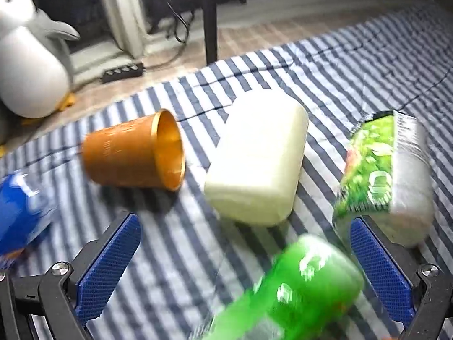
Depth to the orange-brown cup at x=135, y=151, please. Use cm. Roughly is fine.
20
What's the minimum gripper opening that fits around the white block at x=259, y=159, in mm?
71
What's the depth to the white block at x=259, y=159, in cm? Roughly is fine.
19
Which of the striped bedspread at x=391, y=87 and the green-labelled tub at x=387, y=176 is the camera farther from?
striped bedspread
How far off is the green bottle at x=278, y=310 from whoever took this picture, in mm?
136
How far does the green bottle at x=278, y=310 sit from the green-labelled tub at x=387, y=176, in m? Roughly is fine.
0.12
